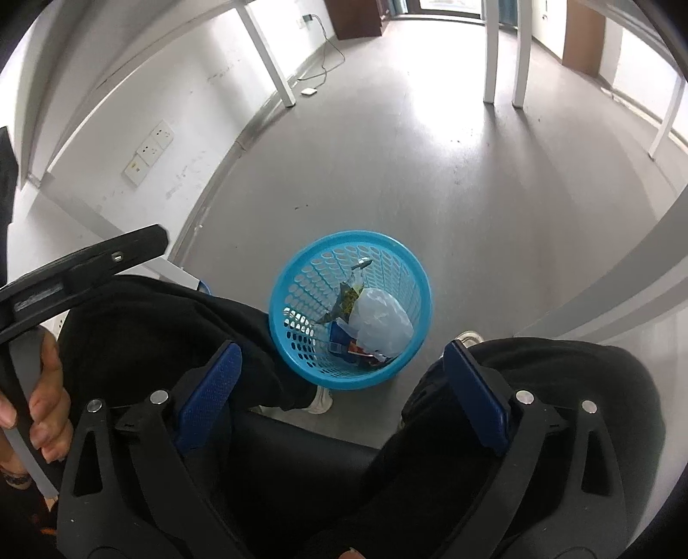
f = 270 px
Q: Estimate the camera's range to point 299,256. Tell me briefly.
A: Close to 480 mm.
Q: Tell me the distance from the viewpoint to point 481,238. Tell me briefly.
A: The camera is 660 mm from point 481,238.
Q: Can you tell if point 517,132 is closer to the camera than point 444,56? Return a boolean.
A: True
